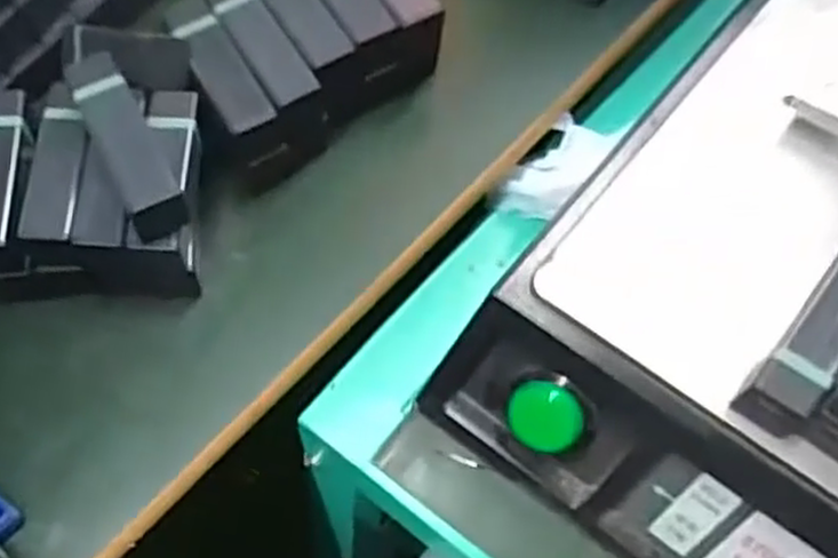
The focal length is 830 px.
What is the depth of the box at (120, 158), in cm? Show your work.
Edges: (83, 58), (170, 234)
Real span ~ 9.2 cm
Span in the image = sqrt((170 - 83)**2 + (234 - 58)**2) = 196 px
Depth = focal length * real span / span in the image = 830 * 9.2 / 196 = 39.0 cm
